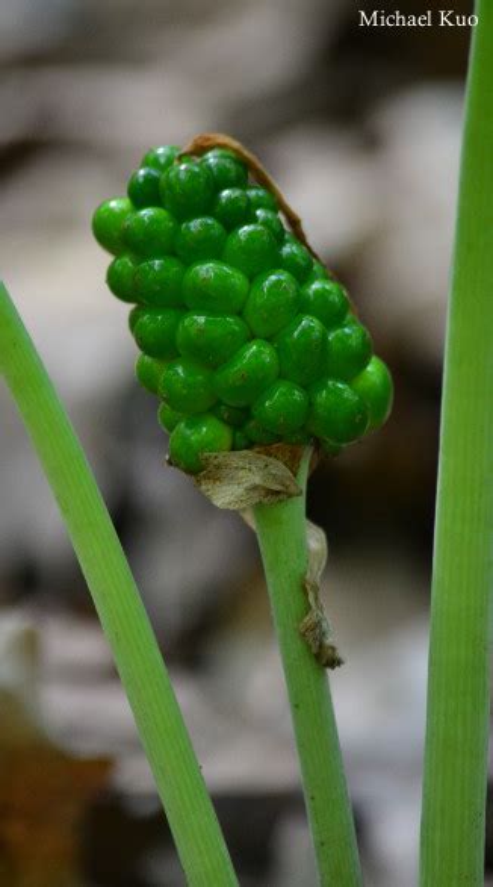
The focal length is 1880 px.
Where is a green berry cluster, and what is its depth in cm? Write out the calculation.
Position in the image: (235, 315)
Edges: (138, 170), (331, 451)
Apparent span = √((331 − 138)² + (451 − 170)²) = 341 px
Real span ≈ 4.3 cm
Depth = focal length × real span ÷ apparent span = 1880 × 4.3 ÷ 341 = 23.7 cm
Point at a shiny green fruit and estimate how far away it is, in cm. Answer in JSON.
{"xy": [210, 338], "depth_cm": 23.2}
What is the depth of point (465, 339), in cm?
22.7
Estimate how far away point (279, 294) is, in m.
0.232
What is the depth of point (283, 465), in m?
0.240
